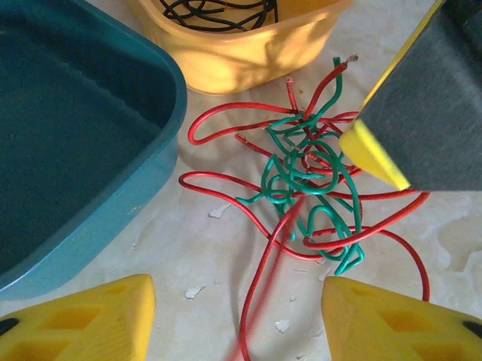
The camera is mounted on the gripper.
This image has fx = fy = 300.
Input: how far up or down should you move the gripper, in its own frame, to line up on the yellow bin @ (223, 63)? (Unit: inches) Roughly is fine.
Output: up 2
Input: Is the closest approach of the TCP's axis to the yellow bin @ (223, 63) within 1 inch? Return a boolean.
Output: False
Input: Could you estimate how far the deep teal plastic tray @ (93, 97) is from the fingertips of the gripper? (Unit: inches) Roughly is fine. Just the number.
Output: 8
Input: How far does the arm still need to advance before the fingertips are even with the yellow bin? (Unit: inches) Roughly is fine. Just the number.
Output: 6
